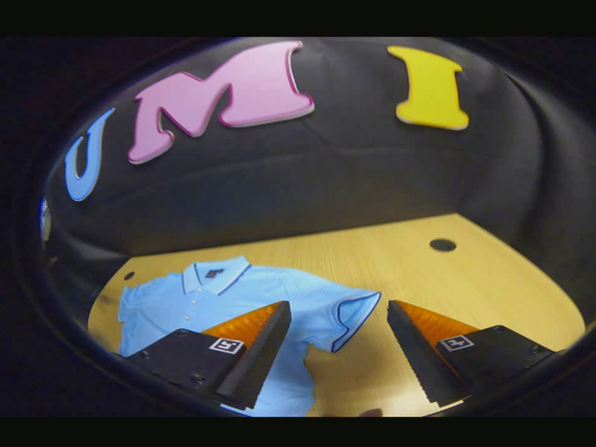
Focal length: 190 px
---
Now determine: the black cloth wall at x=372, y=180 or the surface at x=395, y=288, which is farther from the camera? the black cloth wall at x=372, y=180
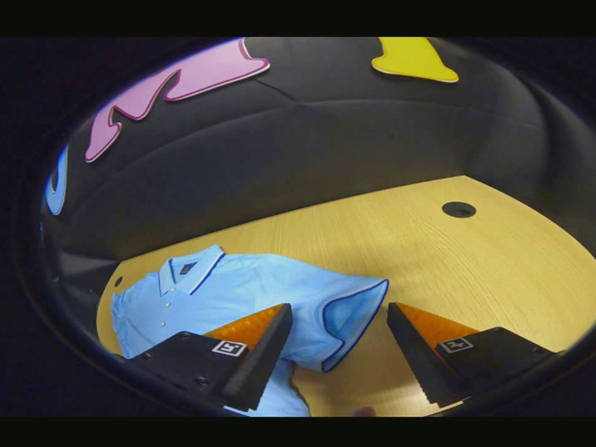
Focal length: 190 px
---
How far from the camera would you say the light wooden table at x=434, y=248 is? 16.7 cm
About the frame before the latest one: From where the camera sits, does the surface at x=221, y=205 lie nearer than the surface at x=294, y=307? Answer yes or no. no
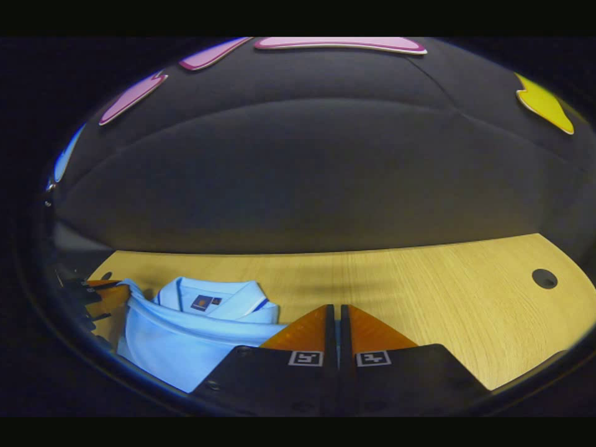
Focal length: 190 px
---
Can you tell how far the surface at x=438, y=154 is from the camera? 14.9 cm
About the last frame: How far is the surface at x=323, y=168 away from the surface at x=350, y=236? 11.7 cm
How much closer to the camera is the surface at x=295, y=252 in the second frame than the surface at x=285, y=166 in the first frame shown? 9.3 cm
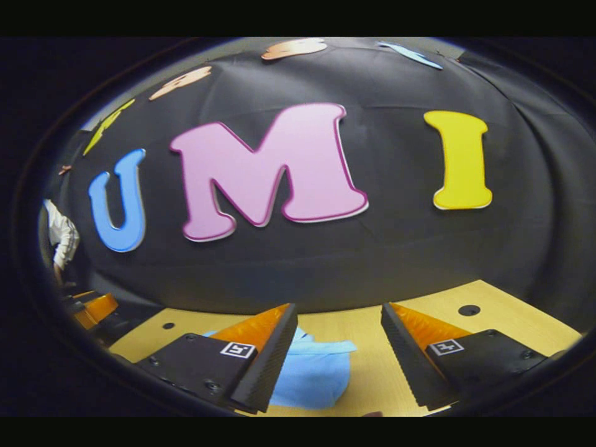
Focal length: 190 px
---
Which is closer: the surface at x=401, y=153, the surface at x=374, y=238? the surface at x=401, y=153
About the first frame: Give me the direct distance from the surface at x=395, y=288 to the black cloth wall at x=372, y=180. 25.0 cm
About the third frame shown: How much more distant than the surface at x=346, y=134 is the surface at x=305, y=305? 3.7 cm
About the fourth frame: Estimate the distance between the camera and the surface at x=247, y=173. 34.6 cm
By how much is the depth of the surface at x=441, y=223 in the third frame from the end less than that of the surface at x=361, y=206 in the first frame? 21.4 cm
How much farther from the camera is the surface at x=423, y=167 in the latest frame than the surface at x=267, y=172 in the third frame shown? 9.2 cm
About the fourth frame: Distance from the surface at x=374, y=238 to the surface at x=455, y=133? 34.3 cm
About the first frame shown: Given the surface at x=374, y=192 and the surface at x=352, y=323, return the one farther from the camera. the surface at x=374, y=192
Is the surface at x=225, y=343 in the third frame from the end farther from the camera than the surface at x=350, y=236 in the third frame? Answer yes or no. no
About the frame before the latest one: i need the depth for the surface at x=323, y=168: 19.0 cm
